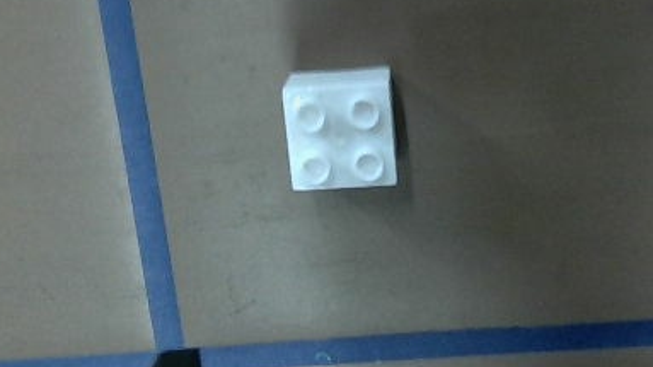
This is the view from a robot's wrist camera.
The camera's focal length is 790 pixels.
Would you mind estimating how wide the block is?

~3.2 cm

What distance separates the block from the camera?

~23.4 cm

